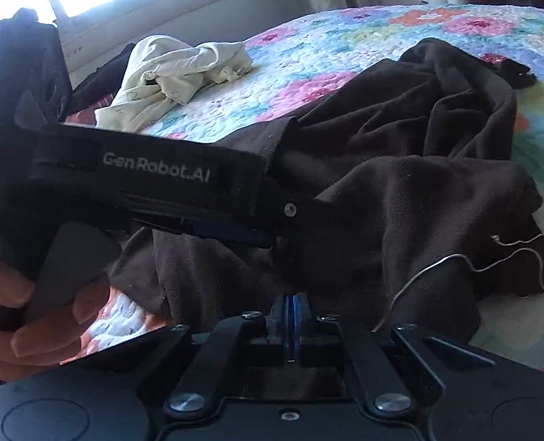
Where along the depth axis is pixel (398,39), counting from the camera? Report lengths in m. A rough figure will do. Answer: 0.52m
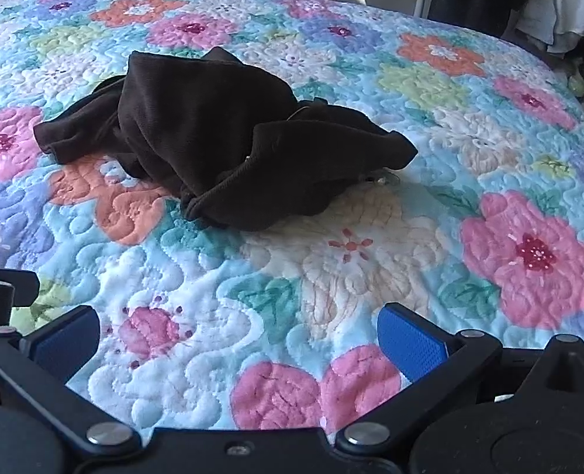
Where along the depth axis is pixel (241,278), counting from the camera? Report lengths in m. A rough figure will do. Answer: 0.31m
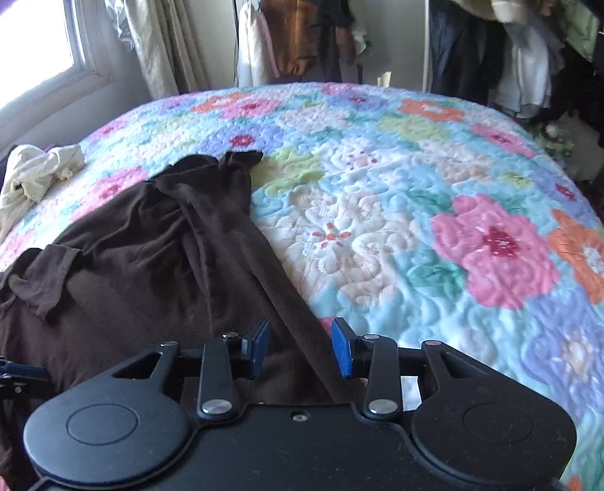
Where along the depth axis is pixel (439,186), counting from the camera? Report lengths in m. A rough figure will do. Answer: 0.32m
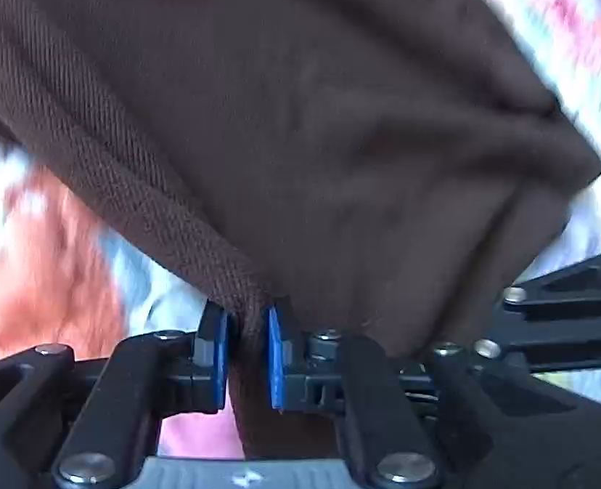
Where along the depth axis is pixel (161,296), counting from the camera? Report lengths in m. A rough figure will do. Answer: 0.18m
